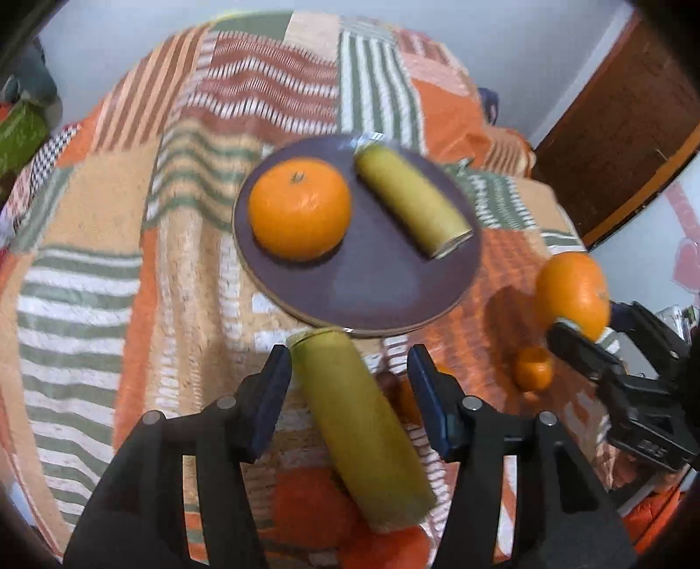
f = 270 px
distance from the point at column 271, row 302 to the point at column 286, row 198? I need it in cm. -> Around 6.4 cm, point to point.
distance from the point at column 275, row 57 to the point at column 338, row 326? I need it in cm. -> Around 31.8 cm, point to point.
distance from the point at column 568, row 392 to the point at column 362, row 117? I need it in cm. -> Around 35.5 cm, point to point.
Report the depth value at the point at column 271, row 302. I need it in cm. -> 16.4 cm, roughly.
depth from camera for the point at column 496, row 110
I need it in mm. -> Maybe 1037 mm.
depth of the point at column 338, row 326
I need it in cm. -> Maybe 15.3 cm.
